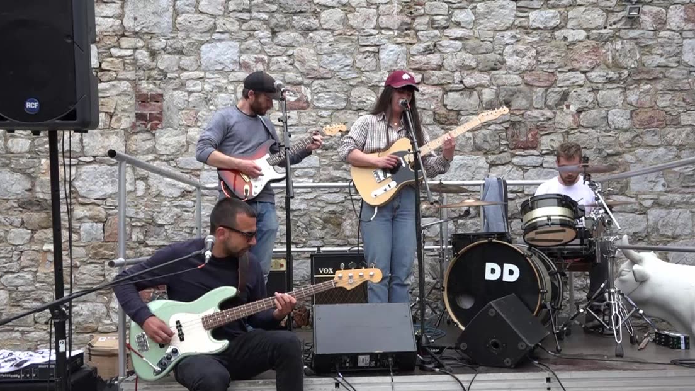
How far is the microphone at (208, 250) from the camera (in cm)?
274.0
